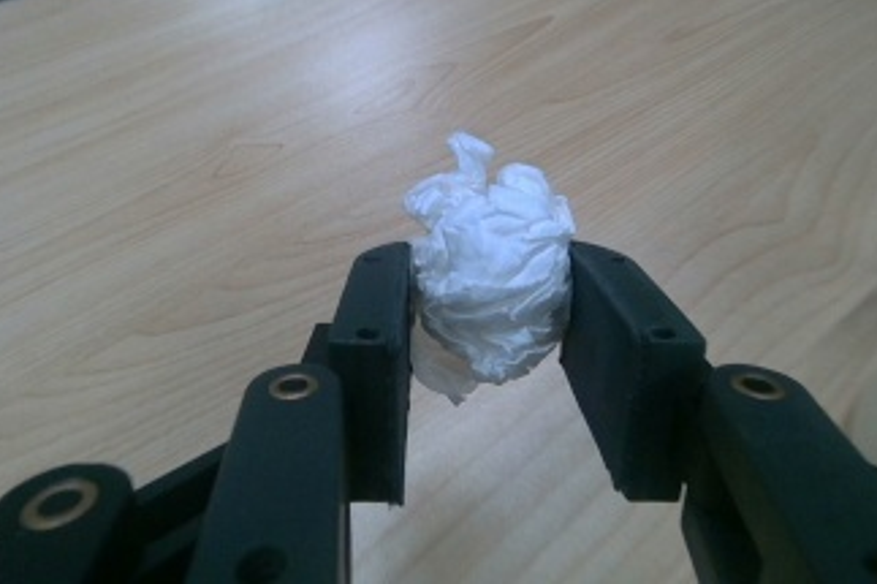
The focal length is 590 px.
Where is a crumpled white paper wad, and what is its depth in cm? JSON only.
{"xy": [490, 264], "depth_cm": 9.5}
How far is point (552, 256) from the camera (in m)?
0.098
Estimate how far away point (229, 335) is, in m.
0.198
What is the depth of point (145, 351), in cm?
19.3
